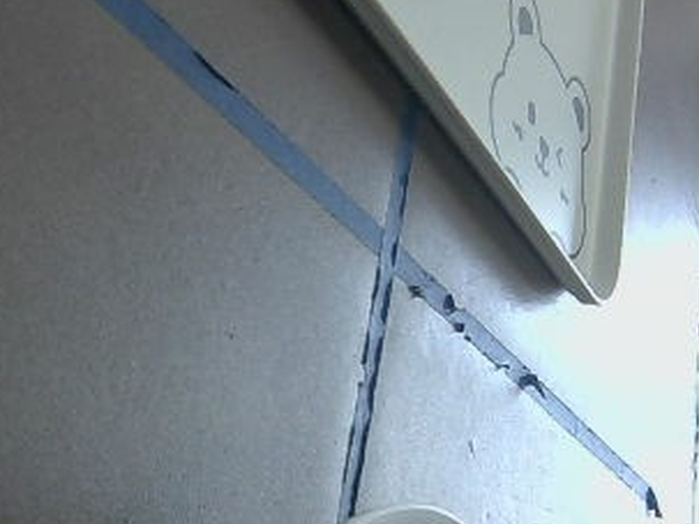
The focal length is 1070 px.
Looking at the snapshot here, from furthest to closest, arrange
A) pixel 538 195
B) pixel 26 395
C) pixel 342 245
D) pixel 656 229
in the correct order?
pixel 656 229 > pixel 538 195 > pixel 342 245 > pixel 26 395

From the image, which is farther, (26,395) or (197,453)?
(197,453)

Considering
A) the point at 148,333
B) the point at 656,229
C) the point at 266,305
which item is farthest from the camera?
the point at 656,229

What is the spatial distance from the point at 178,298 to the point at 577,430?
0.266 meters

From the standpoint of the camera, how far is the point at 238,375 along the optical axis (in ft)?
0.848

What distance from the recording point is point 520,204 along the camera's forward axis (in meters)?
0.391

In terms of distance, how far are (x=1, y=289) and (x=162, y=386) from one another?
5.0 centimetres

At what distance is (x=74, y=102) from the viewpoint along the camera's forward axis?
0.217 meters

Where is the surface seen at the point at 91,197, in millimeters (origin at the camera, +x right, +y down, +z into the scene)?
(-53, -13, 219)

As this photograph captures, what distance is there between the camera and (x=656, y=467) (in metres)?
0.552

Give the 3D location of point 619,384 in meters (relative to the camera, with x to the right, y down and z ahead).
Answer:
(0.127, 0.058, 0.513)

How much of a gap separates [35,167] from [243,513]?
0.100m

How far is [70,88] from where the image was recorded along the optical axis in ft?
0.710

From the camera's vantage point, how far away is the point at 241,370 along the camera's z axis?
26.0 centimetres

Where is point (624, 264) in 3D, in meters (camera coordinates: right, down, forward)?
(0.132, 0.002, 0.528)

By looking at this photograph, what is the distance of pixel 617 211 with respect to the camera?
499 mm

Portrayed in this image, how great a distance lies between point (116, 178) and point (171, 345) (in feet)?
0.129

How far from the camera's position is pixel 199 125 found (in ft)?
0.826

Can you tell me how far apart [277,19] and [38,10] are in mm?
87

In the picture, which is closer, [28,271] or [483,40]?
[28,271]

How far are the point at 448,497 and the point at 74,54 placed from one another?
0.199m

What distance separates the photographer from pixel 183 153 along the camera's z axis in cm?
24.6

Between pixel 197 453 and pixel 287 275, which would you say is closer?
pixel 197 453
